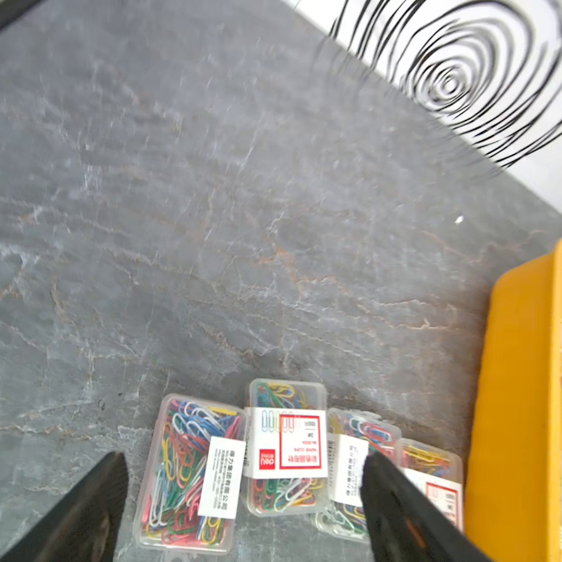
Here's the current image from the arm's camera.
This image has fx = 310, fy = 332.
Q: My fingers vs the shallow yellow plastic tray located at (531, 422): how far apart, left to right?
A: 7.5in right, approximately.
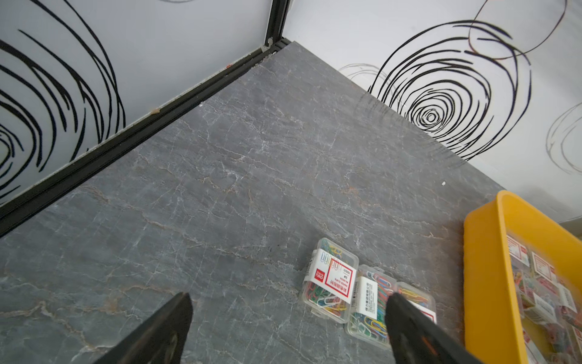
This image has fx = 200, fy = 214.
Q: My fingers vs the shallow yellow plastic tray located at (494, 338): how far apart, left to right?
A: 8.8in right, approximately.
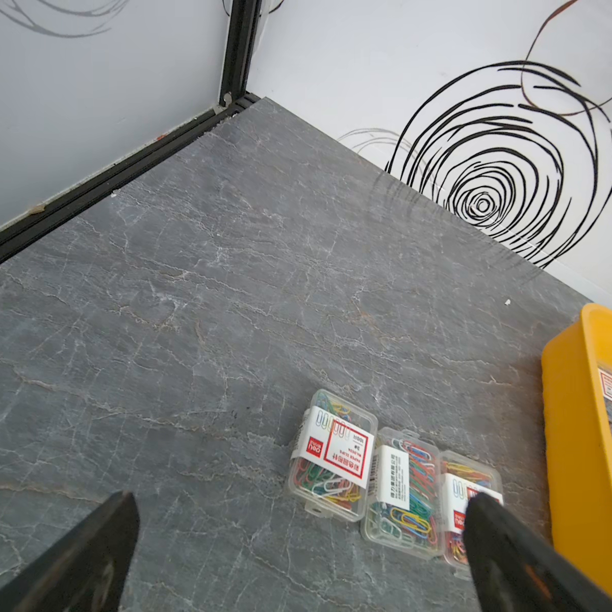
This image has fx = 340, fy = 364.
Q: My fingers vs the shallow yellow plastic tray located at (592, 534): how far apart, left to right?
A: 7.9in right, approximately.
